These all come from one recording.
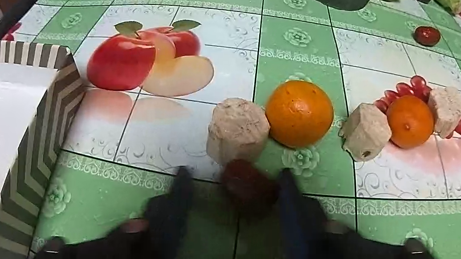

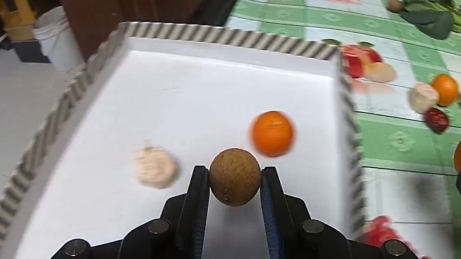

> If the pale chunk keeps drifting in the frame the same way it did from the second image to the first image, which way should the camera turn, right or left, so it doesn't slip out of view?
Right.
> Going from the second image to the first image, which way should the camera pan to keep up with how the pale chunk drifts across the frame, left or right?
Right.
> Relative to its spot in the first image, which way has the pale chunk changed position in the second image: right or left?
Left.
